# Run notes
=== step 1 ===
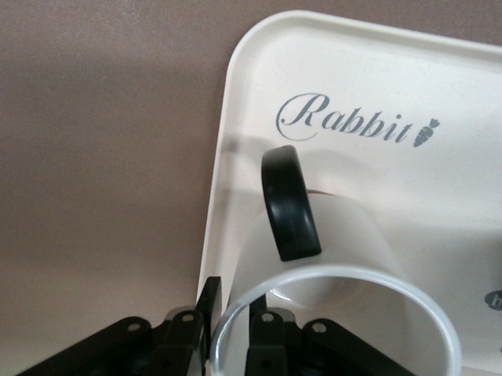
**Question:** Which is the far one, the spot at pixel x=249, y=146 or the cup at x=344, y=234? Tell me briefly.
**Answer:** The spot at pixel x=249, y=146, I'd say.

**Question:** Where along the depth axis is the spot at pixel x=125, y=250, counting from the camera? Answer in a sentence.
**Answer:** It's about 21.0 cm away.

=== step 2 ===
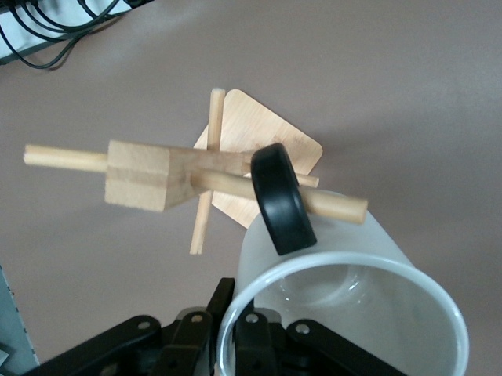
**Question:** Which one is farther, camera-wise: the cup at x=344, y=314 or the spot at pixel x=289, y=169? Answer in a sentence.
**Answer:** The more distant is the cup at x=344, y=314.

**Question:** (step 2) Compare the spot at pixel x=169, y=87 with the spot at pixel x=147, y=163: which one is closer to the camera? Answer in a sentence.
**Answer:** The spot at pixel x=147, y=163 is nearer.

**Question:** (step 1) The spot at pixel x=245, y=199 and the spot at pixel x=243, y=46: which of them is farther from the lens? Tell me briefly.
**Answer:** The spot at pixel x=245, y=199.

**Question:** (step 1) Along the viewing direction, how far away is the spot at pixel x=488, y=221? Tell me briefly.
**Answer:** 18.0 cm or so.

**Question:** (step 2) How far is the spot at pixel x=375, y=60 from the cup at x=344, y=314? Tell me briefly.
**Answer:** Estimated: 36.3 cm.

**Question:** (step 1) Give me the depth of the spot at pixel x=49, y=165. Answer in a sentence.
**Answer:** It's roughly 19.3 cm from the lens.

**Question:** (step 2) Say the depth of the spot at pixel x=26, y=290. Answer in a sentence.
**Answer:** Its depth is about 51.8 cm.

